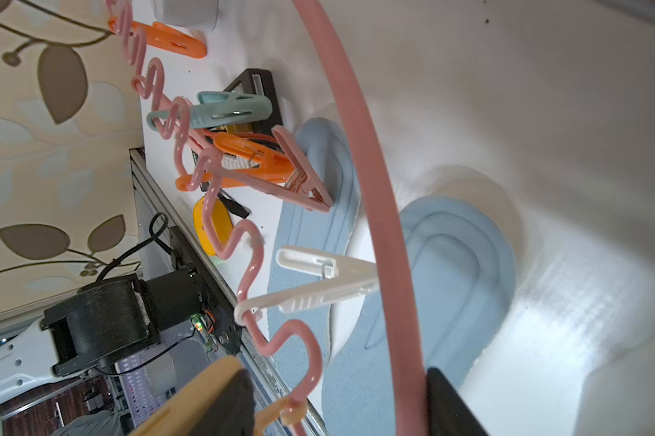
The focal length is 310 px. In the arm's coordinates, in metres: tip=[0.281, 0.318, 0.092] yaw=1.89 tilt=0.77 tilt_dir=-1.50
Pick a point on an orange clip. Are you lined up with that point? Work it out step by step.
Orange clip: at (166, 38)
Where the gripper would land, going straight down: (456, 282)
Error right in the picture: about -0.256 m
Error up in the picture: about 0.132 m
Picture right, in the arm's axes = (cos(yaw), sin(yaw)) = (cos(1.89), sin(1.89)) = (-0.314, 0.949)
Picture up, in the arm's axes = (-sin(yaw), cos(yaw)) = (-0.949, -0.314)
Move = error right * picture right + error up * picture up = -0.256 * (-0.314, 0.949) + 0.132 * (-0.949, -0.314) = (-0.045, -0.284) m
Goal = tip + move = (0.281, 0.318) + (-0.045, -0.284) = (0.236, 0.034) m
Length of the move = sqrt((-0.045)^2 + (-0.284)^2) = 0.288 m
Lined up (within 0.02 m)? 0.288 >= 0.02, so no
